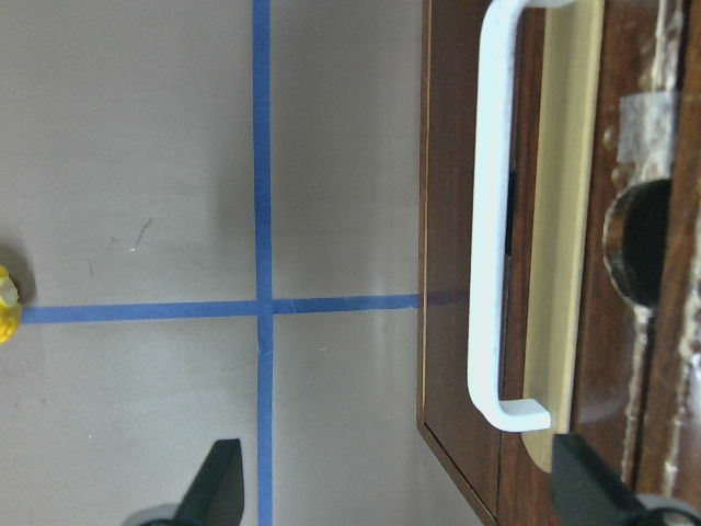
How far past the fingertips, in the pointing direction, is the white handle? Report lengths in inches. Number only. 1.5
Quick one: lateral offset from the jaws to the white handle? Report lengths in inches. 1.9 to the right
